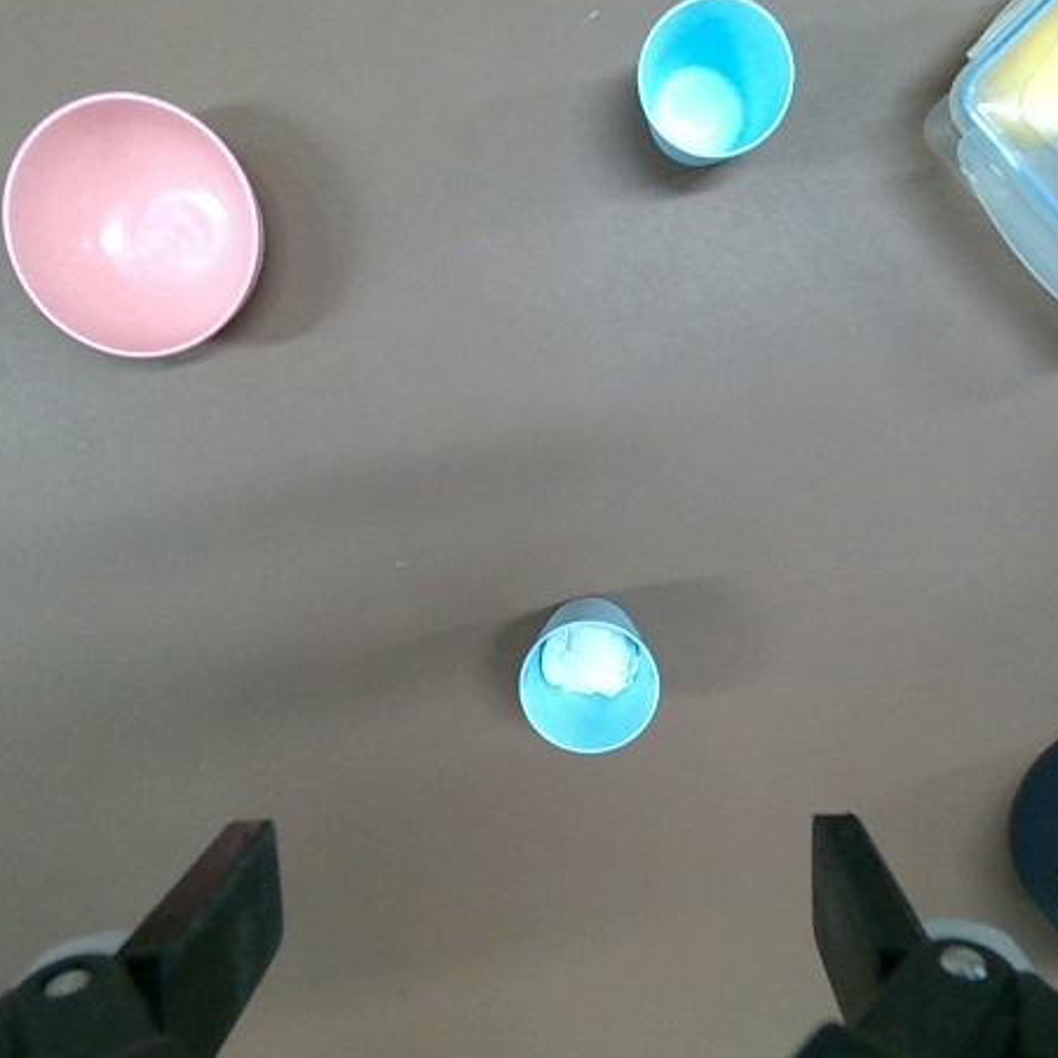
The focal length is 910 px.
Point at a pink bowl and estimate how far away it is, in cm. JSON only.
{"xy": [130, 212], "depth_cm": 51.8}
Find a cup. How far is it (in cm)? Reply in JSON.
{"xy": [714, 59], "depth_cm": 51.0}
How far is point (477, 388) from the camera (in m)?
0.547
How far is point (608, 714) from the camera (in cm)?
53.6
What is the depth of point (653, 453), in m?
0.554
